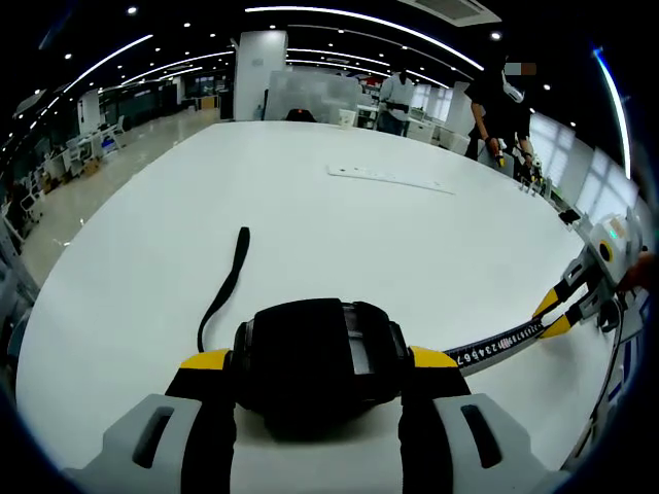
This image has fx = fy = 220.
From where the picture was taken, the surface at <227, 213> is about 27 centimetres away.
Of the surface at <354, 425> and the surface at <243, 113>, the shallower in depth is the surface at <354, 425>.
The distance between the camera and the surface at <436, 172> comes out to 56 centimetres.
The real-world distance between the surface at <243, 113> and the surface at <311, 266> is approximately 527 centimetres.
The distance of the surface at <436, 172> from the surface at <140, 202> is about 73 centimetres.
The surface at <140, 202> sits 28 centimetres from the camera.
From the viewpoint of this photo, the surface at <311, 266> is 22 centimetres away.
